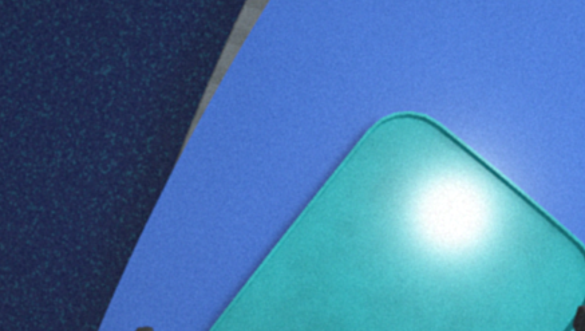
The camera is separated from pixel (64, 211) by 1.377 m.
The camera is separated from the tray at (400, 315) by 0.346 m.
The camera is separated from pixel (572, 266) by 0.337 m.
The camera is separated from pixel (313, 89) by 0.380 m.
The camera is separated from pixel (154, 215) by 0.379 m.
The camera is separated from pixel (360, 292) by 0.352 m.
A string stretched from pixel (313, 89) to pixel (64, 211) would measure 1.218 m.
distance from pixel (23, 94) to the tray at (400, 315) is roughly 1.480 m
